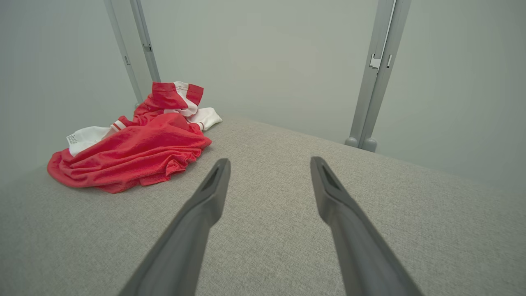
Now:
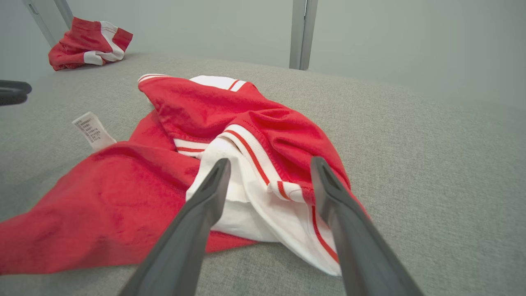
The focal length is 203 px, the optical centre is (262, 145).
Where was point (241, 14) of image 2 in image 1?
[307, 82]
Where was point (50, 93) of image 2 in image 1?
hidden
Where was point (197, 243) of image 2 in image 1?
on the gripper
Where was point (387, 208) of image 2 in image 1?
out of view
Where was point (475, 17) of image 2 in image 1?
out of view
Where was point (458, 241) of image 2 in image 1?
out of view
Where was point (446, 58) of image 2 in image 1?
out of view
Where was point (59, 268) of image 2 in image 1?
out of view
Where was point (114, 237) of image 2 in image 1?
out of view
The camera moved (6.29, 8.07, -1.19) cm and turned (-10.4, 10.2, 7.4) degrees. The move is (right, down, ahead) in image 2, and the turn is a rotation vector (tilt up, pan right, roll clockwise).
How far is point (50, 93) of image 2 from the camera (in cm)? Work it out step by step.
Match in image 1: hidden, so can't triangulate
Depth ≈ 34.0 cm
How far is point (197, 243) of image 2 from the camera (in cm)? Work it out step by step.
Match in image 1: it moves with the camera, so can't triangulate
Depth ≈ 6.8 cm
